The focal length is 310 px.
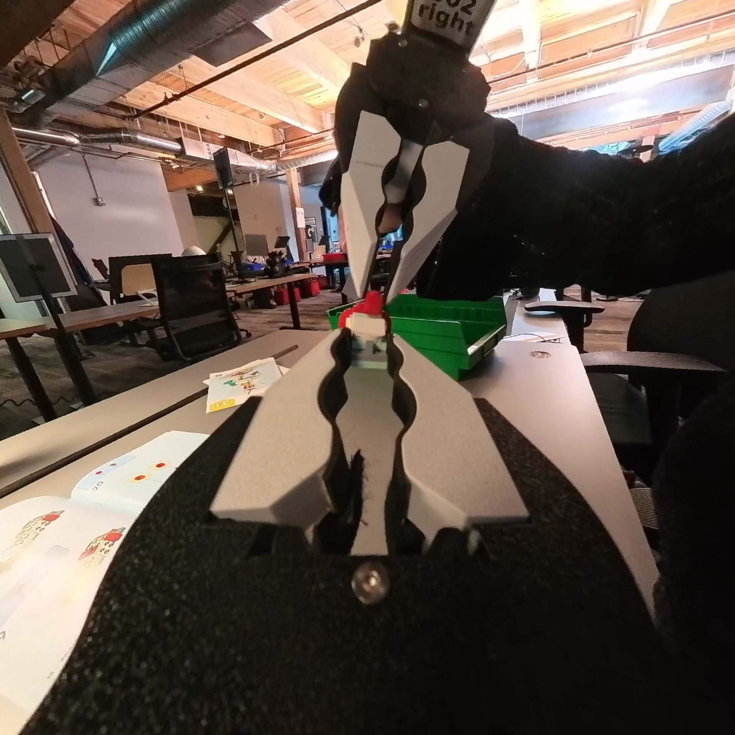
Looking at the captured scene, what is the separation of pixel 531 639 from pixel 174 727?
4.7 cm

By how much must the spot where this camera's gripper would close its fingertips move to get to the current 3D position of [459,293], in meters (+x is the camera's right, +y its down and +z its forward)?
(0.094, -0.061, 0.162)

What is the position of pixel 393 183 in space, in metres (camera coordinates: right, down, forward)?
(0.017, -0.121, 0.203)

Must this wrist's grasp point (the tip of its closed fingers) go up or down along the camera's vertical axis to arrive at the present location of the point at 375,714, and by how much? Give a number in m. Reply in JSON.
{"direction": "down", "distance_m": 0.058}

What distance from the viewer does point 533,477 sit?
0.233ft

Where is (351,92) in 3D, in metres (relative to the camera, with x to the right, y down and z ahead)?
(-0.009, -0.151, 0.169)

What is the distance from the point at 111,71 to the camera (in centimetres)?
279.8

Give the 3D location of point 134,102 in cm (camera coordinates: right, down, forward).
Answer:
(-327.3, -372.6, 434.0)

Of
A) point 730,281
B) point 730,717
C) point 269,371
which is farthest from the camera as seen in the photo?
point 730,281

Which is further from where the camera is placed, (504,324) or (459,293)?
(504,324)

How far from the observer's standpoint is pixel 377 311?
154 millimetres

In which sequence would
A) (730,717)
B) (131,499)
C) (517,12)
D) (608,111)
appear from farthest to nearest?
(608,111) → (517,12) → (131,499) → (730,717)

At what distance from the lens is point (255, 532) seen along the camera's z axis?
6.0 cm

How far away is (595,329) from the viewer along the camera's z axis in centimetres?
293.2

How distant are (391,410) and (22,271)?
6.868ft

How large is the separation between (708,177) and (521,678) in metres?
0.38

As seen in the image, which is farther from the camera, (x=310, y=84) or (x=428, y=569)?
(x=310, y=84)

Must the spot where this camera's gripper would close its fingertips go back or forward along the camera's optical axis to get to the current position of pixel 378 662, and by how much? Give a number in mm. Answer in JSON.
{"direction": "back", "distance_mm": 110}

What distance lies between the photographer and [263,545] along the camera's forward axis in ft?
0.20

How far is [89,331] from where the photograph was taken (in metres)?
2.66

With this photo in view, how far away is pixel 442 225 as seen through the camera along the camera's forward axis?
0.17 meters

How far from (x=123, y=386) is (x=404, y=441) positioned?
10.925 feet

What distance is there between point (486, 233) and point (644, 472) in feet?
2.65

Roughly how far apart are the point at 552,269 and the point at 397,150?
0.23m

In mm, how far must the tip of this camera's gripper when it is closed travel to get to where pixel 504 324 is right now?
537

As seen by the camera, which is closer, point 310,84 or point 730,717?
point 730,717

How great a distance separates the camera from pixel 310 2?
10.903 ft
